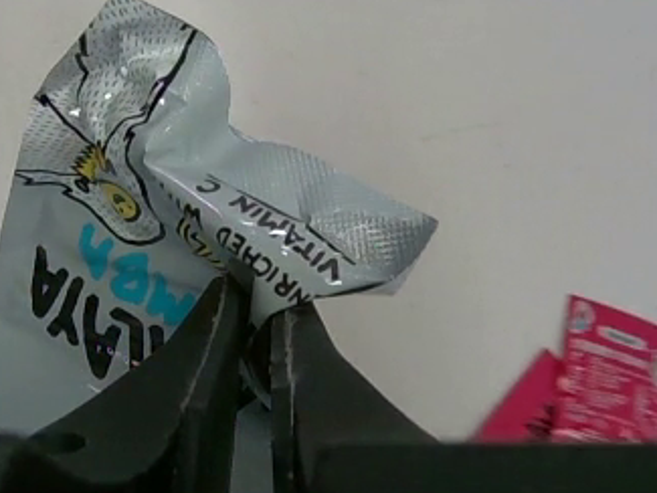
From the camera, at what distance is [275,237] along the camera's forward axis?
4.94 inches

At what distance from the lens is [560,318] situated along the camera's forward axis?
52.8cm

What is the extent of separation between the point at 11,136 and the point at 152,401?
0.436 m

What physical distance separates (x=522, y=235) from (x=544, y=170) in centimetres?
5.4

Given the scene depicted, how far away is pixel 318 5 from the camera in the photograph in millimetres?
561

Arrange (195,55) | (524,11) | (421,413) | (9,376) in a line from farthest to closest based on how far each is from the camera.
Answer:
(524,11), (421,413), (9,376), (195,55)

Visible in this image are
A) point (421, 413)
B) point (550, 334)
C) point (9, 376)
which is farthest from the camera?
point (550, 334)

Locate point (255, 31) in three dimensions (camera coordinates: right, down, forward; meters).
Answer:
(-0.051, -0.150, 0.543)

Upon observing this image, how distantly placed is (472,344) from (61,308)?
1.257 feet

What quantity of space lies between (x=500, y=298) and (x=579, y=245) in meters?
0.073

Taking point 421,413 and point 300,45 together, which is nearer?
point 421,413

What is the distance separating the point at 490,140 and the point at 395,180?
0.262 feet

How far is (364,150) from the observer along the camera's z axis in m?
0.534

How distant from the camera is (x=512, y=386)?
0.504 metres

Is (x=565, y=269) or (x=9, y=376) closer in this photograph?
(x=9, y=376)

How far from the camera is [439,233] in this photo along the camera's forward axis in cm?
52.7

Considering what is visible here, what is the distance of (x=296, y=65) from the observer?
1.775 feet

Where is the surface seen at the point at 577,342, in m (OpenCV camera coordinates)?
(0.160, 0.061, 0.519)

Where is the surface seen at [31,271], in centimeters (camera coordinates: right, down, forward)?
(-6.0, 0.5, 15.8)

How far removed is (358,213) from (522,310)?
0.417 m

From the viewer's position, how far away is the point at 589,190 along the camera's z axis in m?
0.564

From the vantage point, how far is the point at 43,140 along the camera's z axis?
153mm

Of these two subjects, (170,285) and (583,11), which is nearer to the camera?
(170,285)
